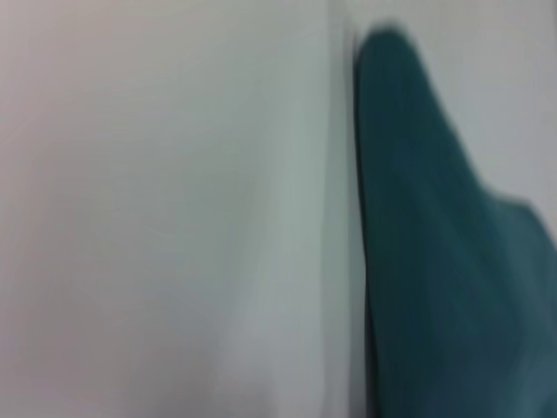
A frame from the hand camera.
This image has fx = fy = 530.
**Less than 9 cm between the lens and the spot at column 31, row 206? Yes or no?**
No

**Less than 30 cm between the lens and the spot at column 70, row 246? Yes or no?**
Yes

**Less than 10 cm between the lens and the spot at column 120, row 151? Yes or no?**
No

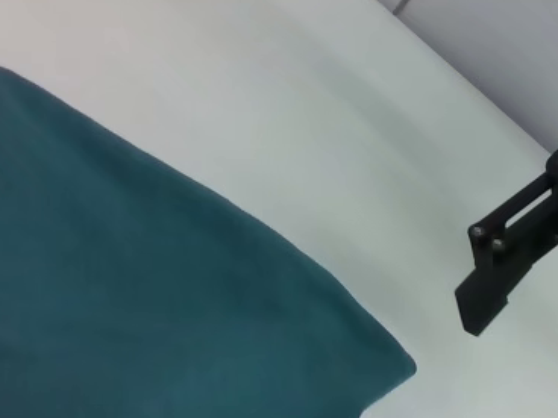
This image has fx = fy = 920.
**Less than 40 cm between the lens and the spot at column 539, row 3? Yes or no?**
No

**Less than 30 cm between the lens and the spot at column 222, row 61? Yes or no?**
No

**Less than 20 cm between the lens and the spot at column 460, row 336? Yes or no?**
No

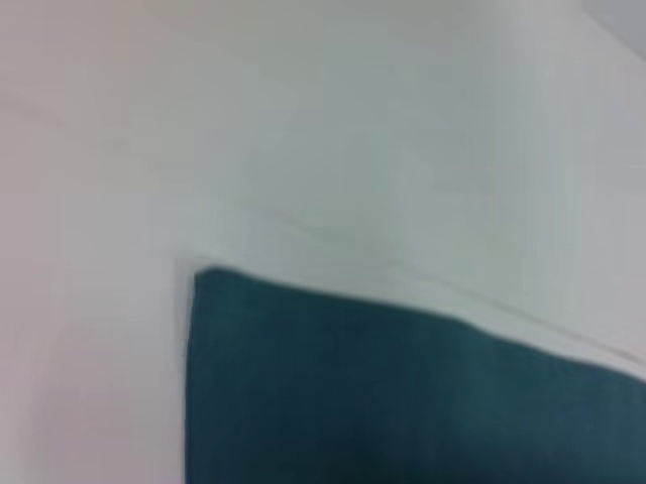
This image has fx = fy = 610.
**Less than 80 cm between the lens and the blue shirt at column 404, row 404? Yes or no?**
Yes

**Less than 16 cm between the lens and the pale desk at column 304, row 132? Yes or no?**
No

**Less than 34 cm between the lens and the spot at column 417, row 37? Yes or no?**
No

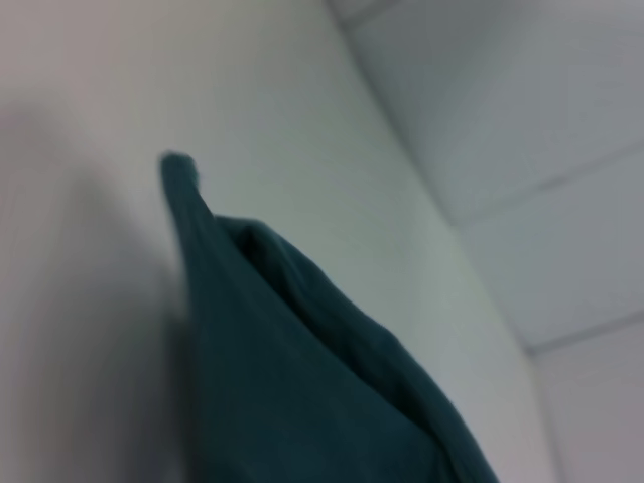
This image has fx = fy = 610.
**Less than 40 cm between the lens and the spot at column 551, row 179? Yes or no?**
No

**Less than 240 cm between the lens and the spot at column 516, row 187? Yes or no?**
Yes

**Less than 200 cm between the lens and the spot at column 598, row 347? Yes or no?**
Yes

